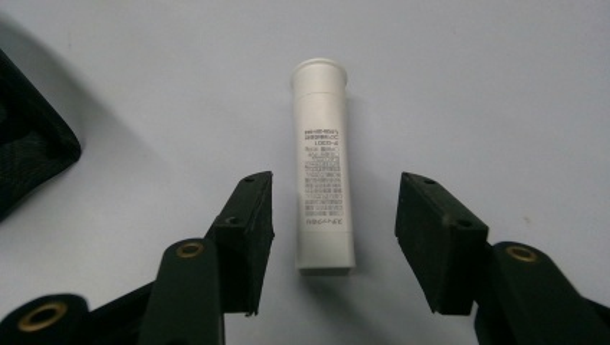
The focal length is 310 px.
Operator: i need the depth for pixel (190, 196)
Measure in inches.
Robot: 5.3in
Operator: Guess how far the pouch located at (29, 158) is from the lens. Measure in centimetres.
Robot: 12.9cm
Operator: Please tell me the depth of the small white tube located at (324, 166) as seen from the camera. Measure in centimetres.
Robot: 11.6cm
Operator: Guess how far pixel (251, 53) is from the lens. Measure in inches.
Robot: 6.9in
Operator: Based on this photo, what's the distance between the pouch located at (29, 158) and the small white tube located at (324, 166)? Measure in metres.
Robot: 0.122m
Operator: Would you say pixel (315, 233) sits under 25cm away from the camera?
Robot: yes
